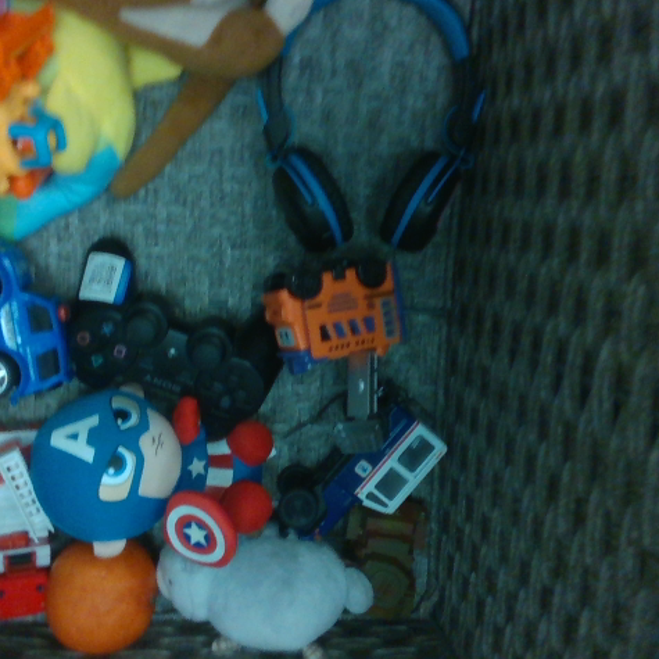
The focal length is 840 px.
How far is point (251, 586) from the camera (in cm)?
53.0
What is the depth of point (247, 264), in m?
0.608
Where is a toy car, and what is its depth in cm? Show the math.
Location: (25, 361)
Opposite edges: (3, 243), (26, 394)
Apparent size = sqrt((26 - 3)^2 + (394 - 243)^2) = 153 px
Real size ≈ 10.3 cm
Depth = focal length * real size / apparent size = 840 * 10.3 / 153 = 56.5 cm
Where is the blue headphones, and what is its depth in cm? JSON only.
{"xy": [305, 187], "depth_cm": 54.0}
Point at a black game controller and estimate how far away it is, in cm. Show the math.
Location: (212, 361)
Opposite edges: (75, 306), (270, 387)
Apparent size = sqrt((270 - 75)^2 + (387 - 306)^2) = 211 px
Real size ≈ 14.5 cm
Depth = focal length * real size / apparent size = 840 * 14.5 / 211 = 57.7 cm
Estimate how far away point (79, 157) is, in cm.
54.3
